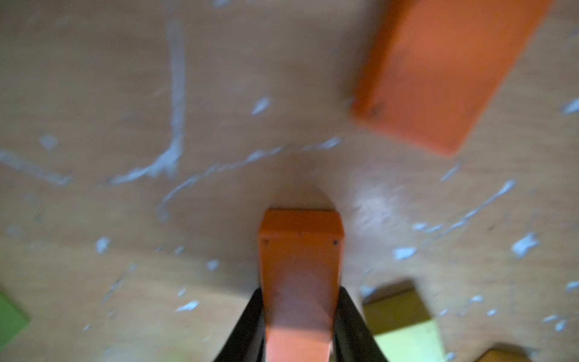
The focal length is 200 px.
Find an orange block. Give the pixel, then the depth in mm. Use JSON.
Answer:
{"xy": [300, 275], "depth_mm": 72}

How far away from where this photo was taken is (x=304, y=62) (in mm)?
57

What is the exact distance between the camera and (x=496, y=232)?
83 millimetres

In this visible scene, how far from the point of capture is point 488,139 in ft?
0.219

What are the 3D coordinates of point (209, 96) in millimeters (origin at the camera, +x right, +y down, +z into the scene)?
(-26, -24, 61)

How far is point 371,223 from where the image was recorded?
81mm

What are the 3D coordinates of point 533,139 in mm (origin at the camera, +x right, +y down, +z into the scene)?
(79, -14, 67)

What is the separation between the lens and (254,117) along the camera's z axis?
0.063 metres

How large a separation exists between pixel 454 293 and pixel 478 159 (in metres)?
0.065

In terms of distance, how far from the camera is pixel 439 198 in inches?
3.00

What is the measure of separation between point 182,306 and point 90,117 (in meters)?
0.086

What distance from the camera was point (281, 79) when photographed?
0.059m

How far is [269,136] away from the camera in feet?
0.216

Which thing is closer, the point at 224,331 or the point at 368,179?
the point at 368,179

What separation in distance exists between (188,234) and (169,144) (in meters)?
0.035

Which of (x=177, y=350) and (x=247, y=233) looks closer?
(x=247, y=233)

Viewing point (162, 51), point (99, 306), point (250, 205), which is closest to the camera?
point (162, 51)

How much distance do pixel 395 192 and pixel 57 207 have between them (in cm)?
12.7
